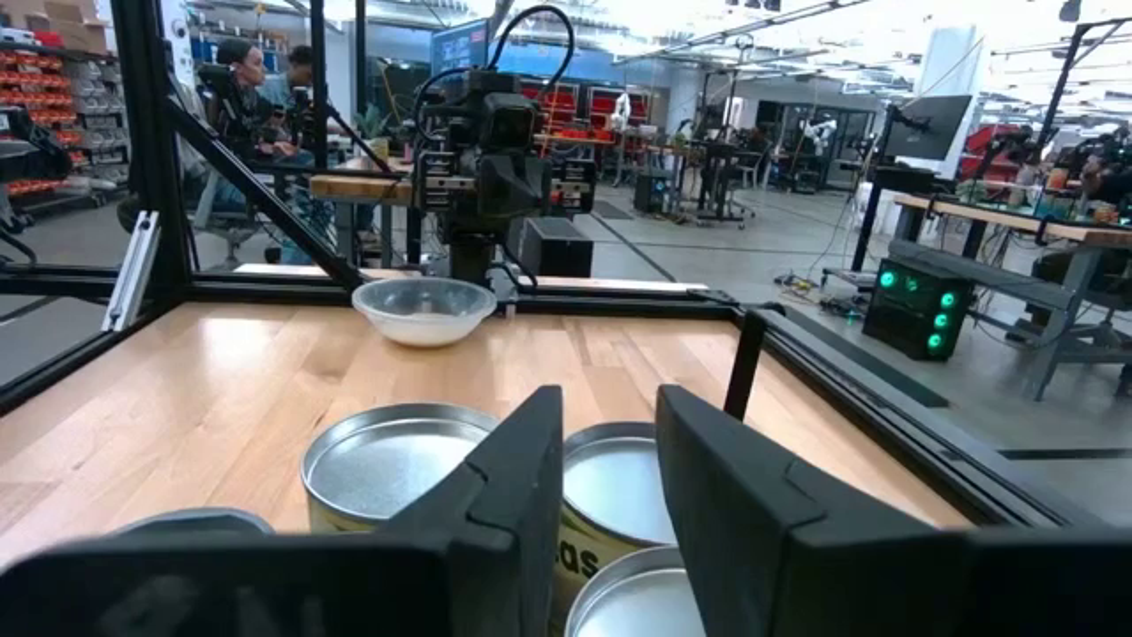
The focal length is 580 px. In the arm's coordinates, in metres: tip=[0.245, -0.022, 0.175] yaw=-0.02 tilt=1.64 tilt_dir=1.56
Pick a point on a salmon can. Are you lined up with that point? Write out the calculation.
Salmon can: pixel (382, 457)
Spot straight below the gripper: below the picture
Offset right in the picture ≈ -0.063 m
Offset up in the picture ≈ 0.062 m
Picture right, in the arm's axes = (cos(yaw), sin(yaw)) = (cos(-0.02), sin(-0.02)) = (1.000, -0.020)
Picture up, in the arm's axes = (-sin(yaw), cos(yaw)) = (0.020, 1.000)
Move = offset right × picture right + offset up × picture up = -0.063 × (1.000, -0.020) + 0.062 × (0.020, 1.000) = (-0.062, 0.063) m
Goal = tip + move = (0.245, -0.022) + (-0.062, 0.063) = (0.183, 0.041) m
Length of the move = √((-0.062)² + 0.063²) = 0.088 m
Lined up (within 0.02 m)? 0.088 ≥ 0.02, so no
